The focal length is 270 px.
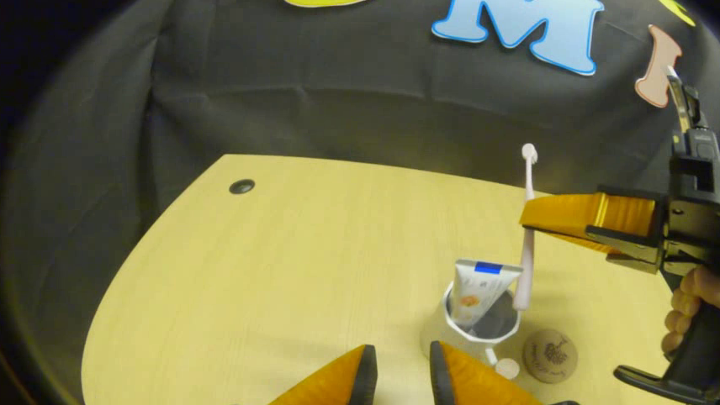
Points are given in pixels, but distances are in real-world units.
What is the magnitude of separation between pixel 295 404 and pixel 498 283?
165 millimetres

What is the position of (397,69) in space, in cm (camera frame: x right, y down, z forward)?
(6.9, -34.2, 53.3)

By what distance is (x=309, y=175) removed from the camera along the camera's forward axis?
588 millimetres

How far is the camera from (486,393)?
73 millimetres

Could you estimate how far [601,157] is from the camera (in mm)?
492

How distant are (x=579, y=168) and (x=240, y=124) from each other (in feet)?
3.01

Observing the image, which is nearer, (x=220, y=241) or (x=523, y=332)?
(x=523, y=332)

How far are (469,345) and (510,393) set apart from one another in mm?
134

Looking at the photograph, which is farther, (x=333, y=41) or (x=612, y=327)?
(x=333, y=41)

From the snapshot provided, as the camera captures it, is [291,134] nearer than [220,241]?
No

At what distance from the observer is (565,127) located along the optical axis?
488 millimetres

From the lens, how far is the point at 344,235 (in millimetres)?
425

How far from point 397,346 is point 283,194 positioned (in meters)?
0.38

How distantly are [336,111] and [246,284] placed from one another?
471 mm

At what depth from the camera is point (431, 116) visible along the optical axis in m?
0.57

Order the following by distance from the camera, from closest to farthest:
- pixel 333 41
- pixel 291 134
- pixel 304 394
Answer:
pixel 304 394
pixel 333 41
pixel 291 134

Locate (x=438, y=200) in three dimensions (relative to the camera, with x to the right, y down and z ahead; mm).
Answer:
(159, -7, 531)

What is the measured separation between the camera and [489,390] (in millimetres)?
75

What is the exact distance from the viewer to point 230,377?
8.43 inches

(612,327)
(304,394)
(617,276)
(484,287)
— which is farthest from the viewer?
(617,276)

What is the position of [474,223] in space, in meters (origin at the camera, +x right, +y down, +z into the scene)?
(0.215, 0.041, 0.472)

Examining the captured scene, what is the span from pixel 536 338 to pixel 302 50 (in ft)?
2.54

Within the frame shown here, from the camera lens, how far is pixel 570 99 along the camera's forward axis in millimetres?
444
